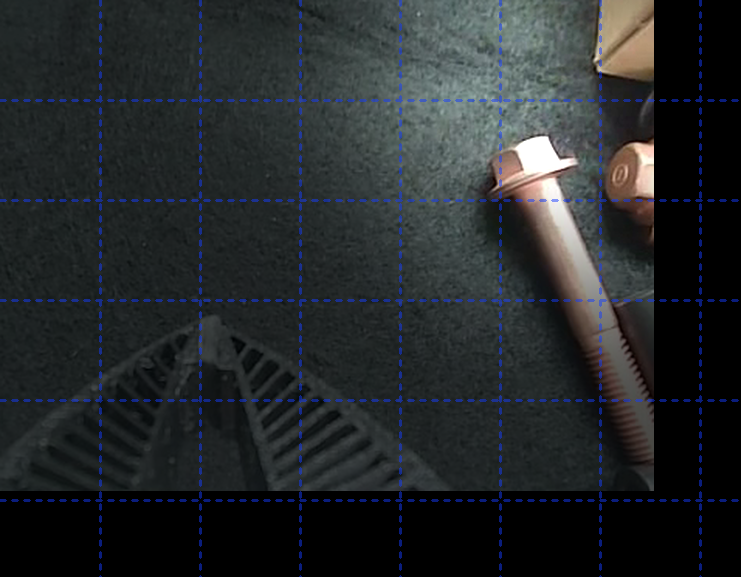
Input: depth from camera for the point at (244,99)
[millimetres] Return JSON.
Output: {"value_mm": 160}
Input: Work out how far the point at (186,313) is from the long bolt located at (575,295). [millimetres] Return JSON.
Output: {"value_mm": 87}
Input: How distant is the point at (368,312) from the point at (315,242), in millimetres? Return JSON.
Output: {"value_mm": 19}
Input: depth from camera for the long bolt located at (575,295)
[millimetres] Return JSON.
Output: {"value_mm": 163}
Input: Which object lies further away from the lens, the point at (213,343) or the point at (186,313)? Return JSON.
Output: {"value": "point at (186,313)"}
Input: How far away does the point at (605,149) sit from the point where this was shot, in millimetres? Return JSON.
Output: {"value_mm": 176}
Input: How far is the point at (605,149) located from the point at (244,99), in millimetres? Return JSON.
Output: {"value_mm": 88}
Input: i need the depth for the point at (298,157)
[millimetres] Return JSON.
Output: {"value_mm": 160}
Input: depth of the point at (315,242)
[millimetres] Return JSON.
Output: {"value_mm": 158}
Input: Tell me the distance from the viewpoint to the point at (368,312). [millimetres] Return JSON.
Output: {"value_mm": 159}
